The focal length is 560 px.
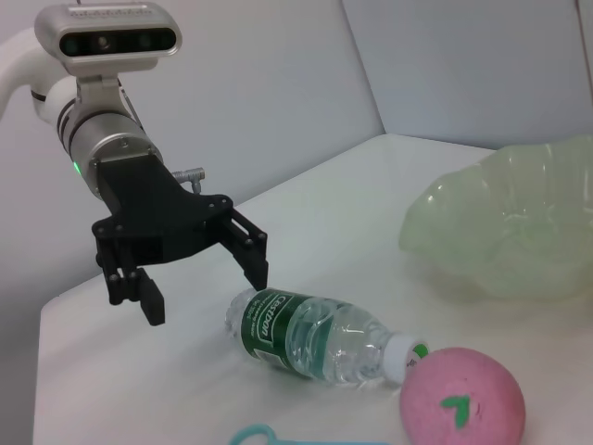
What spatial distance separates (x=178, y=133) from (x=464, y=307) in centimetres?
55.0

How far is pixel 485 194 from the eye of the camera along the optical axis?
1.768ft

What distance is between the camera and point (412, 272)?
527 millimetres

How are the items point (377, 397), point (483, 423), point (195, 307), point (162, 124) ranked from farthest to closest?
point (162, 124) → point (195, 307) → point (377, 397) → point (483, 423)

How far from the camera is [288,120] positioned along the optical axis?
0.901m

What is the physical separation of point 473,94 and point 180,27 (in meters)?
0.420

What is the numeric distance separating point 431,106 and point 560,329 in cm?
47.4

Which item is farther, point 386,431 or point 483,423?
point 386,431

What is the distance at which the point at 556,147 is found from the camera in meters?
0.525

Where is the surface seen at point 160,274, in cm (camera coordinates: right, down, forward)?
(-18.7, 6.7, 74.3)

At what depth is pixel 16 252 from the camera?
79.6 centimetres

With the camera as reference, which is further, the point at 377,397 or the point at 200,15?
the point at 200,15

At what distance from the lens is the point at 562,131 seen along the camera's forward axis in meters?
0.614

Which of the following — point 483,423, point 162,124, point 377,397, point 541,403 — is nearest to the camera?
point 483,423

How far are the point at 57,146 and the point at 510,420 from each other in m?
0.702

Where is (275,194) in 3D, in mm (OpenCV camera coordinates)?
(-42, -46, 869)

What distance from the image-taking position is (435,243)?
1.610 feet

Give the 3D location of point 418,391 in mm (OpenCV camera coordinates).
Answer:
(63, 92, 309)

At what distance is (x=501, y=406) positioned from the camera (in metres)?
0.290

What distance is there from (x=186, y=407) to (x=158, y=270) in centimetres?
32.2

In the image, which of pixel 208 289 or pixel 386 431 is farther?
pixel 208 289

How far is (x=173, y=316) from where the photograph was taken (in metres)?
0.622

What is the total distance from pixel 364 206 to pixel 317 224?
64mm
